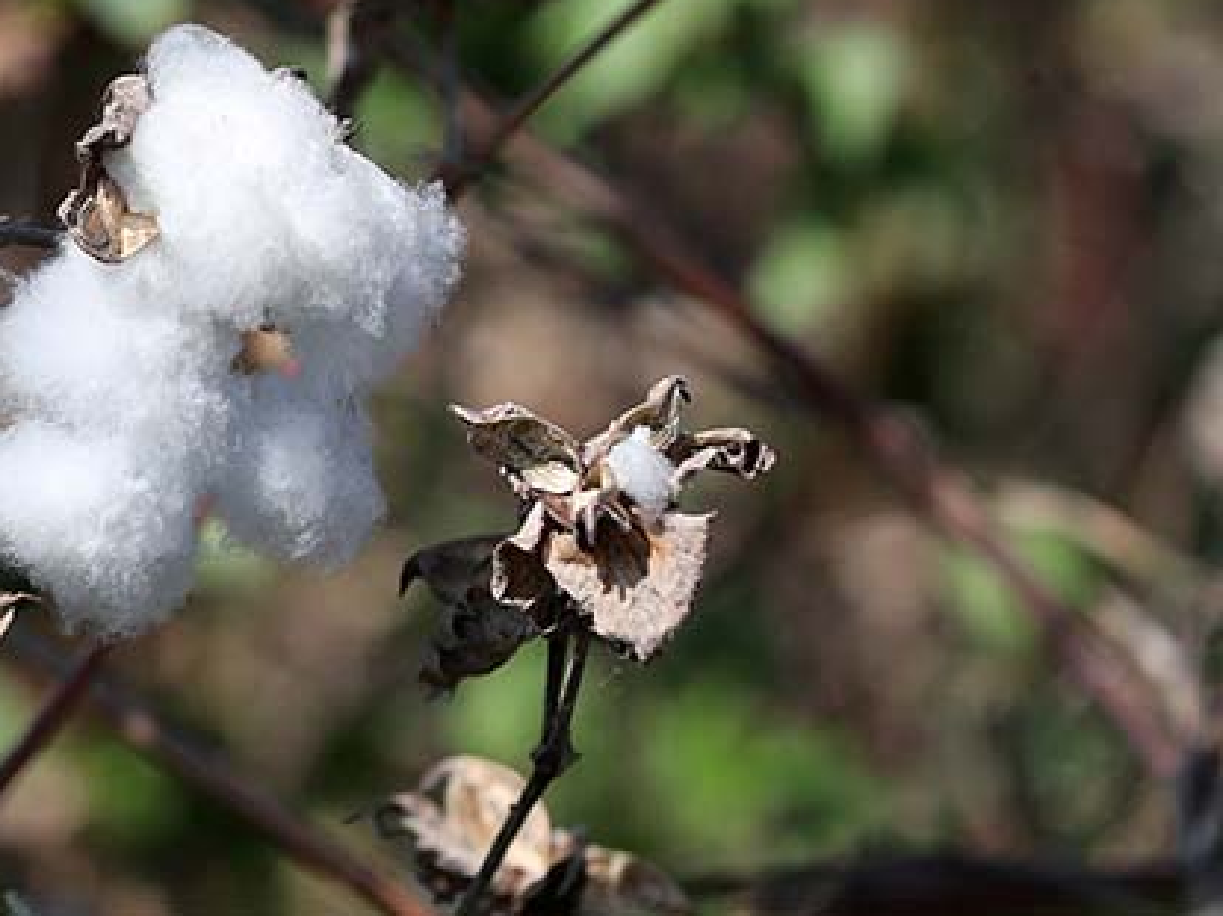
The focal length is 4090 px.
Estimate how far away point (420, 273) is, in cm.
56.1
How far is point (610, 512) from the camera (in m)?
0.544
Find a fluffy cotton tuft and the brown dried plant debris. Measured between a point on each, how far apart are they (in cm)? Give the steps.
Fluffy cotton tuft: at (175, 335), depth ≈ 54.7 cm
Brown dried plant debris: at (580, 533), depth ≈ 54.7 cm
Difference across the image ≈ 6.0 cm
Depth difference = 54.7 - 54.7 = 0.0 cm
Straight-line distance = sqrt(difference across the image^2 + depth difference^2) = sqrt(6.0^2 + 0.0^2) = 6.0 cm
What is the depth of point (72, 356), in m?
0.547
